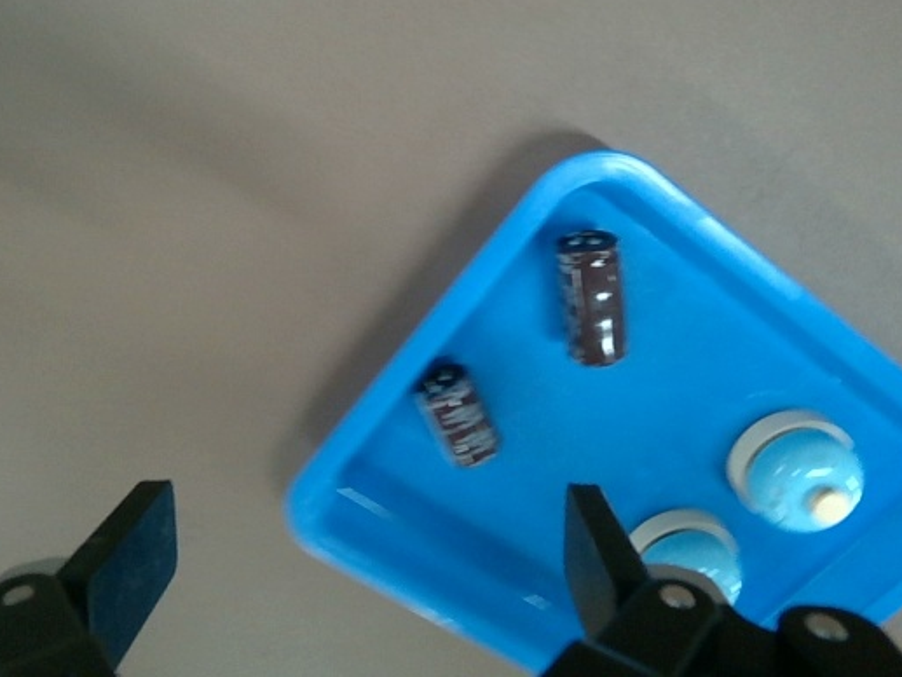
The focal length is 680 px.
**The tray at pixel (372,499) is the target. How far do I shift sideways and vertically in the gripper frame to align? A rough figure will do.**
left: 0.01 metres and down: 0.09 metres

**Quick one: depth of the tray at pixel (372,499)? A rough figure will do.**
approx. 0.38 metres

